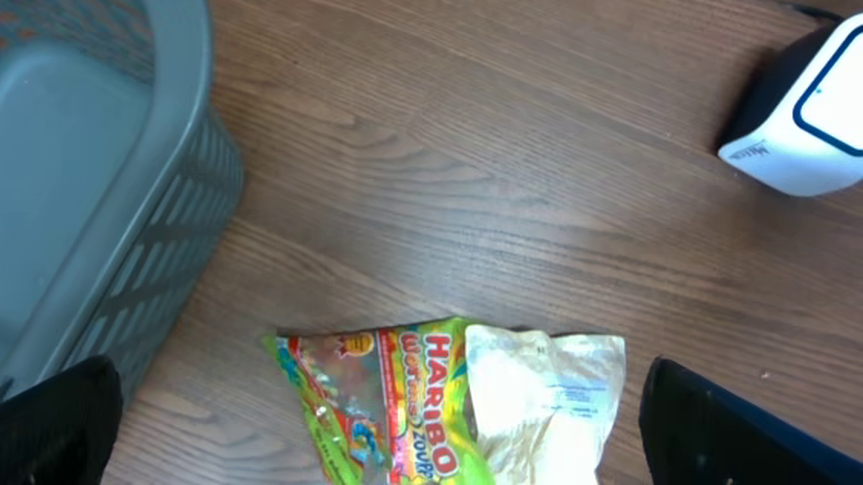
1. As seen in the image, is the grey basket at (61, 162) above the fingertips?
yes
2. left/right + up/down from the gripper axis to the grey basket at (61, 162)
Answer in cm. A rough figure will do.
left: 28 cm / down: 8 cm
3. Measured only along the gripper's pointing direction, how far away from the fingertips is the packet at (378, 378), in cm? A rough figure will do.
approximately 22 cm
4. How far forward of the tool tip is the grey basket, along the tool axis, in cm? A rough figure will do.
approximately 34 cm
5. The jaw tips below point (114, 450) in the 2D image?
no
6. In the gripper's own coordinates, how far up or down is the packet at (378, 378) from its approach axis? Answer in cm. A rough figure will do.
down: 22 cm
